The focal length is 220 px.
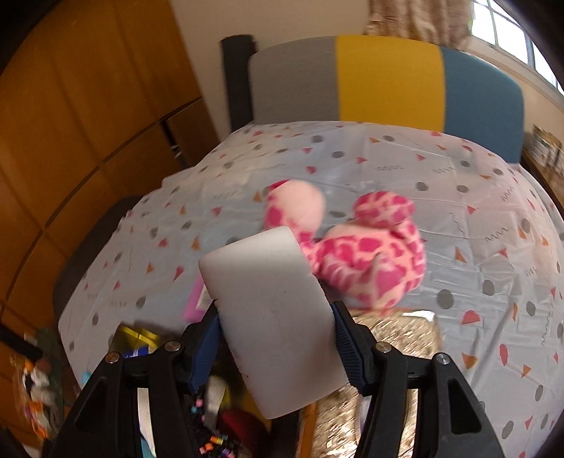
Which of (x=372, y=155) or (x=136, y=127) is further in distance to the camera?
(x=136, y=127)

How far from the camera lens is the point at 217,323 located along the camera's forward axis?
9.7cm

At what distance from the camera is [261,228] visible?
394 millimetres

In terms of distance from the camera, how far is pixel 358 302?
177 millimetres

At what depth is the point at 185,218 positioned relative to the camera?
1.516 feet

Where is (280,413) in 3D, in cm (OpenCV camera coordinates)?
(0.2, 9.1, 9.2)

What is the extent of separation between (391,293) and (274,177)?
1.309 ft

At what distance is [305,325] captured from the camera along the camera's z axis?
0.096 meters

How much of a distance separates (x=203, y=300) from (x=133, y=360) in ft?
0.464

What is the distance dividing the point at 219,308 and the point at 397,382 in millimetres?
84

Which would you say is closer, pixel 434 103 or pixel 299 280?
pixel 299 280

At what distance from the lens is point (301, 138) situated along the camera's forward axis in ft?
1.849

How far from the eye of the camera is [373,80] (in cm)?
51.4

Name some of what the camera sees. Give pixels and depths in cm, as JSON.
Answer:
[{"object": "pink spotted plush", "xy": [360, 254], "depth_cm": 23.0}, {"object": "white sponge block", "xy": [271, 317], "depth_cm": 9.7}]

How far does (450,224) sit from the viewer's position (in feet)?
1.043

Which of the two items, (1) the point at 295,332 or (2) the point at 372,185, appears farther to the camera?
(2) the point at 372,185

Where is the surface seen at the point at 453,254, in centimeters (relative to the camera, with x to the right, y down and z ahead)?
(30.2, 1.5, 28.0)

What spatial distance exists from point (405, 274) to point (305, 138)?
48.2 centimetres
